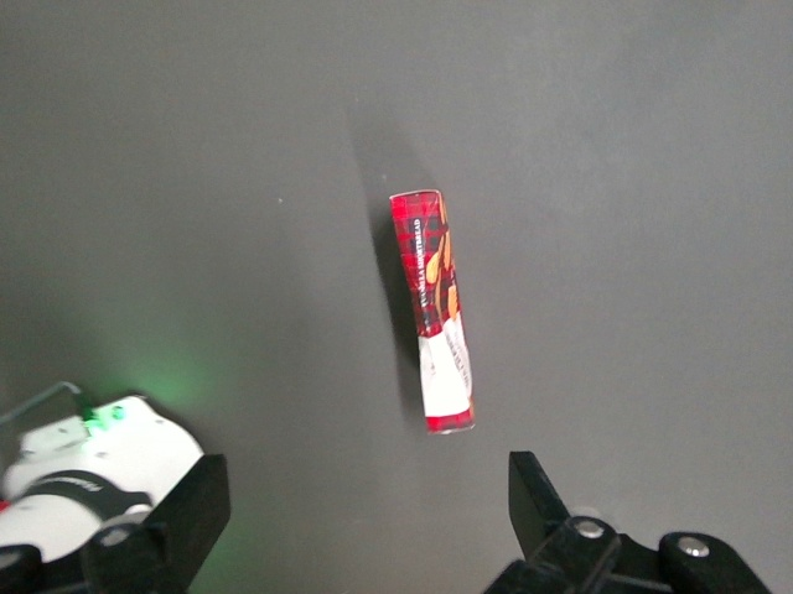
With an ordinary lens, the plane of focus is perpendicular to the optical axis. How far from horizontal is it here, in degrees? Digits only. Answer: 10
